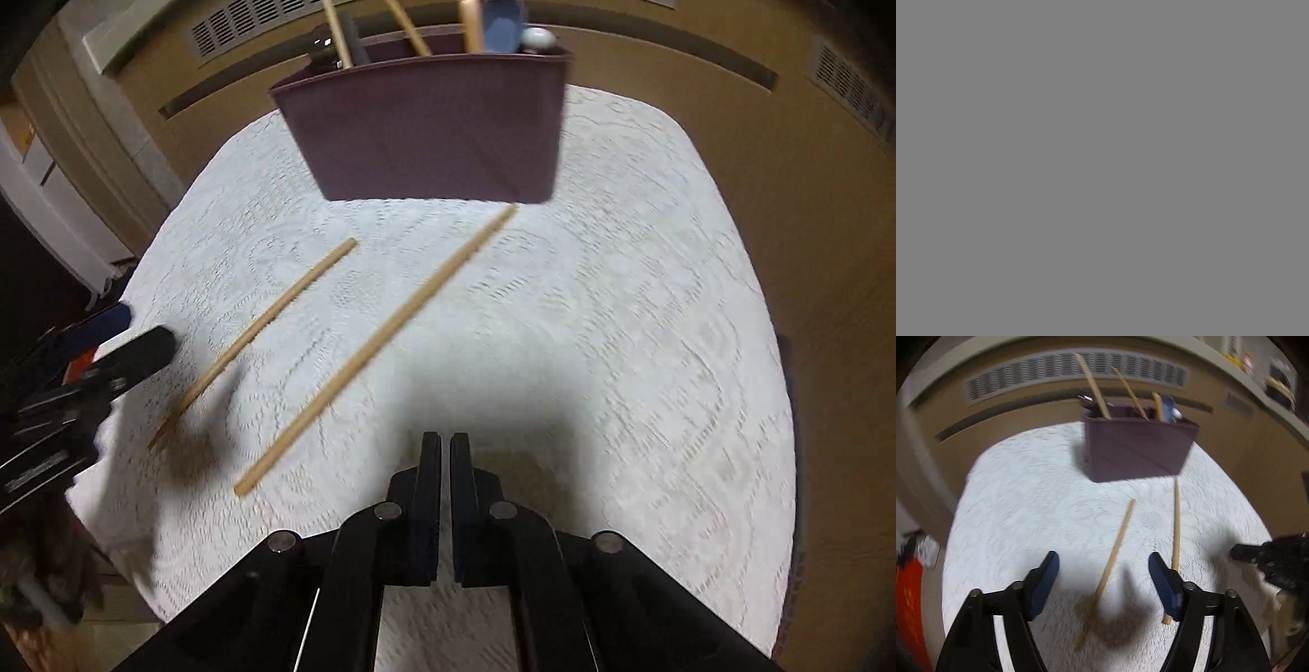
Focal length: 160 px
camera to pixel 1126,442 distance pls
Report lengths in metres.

0.200

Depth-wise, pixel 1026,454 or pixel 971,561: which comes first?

pixel 971,561

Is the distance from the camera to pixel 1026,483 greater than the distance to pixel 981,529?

Yep

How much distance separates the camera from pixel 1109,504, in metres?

0.225

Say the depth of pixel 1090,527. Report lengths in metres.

0.201

